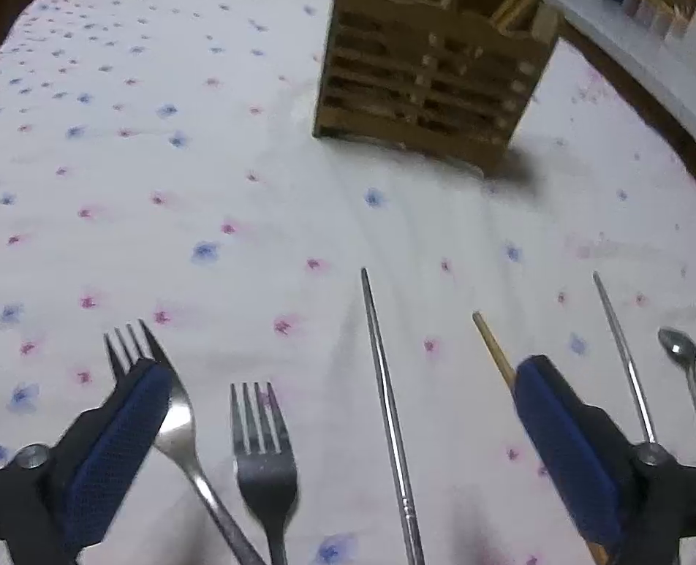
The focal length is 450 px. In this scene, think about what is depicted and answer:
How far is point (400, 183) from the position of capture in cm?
29.9

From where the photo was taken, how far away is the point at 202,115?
0.30 m

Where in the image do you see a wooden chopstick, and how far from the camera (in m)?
[494, 357], 0.230 m

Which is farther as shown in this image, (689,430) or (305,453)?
(689,430)

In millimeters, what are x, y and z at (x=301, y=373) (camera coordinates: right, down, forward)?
(-21, 42, 204)

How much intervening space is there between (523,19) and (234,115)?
0.750 ft

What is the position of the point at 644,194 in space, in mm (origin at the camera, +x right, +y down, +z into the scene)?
(294, -79, 370)

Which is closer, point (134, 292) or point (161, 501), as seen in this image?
point (161, 501)

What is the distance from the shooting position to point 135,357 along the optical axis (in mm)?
181

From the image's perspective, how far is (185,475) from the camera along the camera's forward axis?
164 mm

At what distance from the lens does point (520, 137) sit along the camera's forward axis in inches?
14.86

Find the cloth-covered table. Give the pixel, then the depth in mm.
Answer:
(161,145), 277 mm

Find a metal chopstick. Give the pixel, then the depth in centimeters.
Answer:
[395, 438], 19.4 centimeters

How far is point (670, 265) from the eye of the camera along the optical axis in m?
0.31

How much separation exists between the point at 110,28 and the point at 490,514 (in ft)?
1.72

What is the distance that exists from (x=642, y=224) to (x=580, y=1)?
784mm

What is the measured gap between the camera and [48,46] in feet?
1.11

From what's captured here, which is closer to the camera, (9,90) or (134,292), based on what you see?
(134,292)

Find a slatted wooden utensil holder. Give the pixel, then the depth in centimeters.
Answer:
(432,80), 27.5 centimeters

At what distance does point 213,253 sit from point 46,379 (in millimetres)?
111

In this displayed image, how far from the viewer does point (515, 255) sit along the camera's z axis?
28.1 cm
